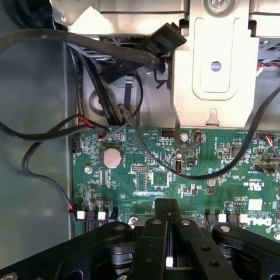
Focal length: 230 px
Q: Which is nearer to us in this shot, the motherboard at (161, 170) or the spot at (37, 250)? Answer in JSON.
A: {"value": "spot at (37, 250)"}
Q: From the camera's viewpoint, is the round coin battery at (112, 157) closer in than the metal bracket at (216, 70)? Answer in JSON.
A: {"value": false}
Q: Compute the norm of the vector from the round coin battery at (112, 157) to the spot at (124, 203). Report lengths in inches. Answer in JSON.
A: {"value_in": 2.0}
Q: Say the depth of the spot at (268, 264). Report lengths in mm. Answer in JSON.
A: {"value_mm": 82}
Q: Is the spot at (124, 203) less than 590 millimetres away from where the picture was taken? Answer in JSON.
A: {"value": true}
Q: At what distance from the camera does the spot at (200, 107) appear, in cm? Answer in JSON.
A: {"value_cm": 13.8}
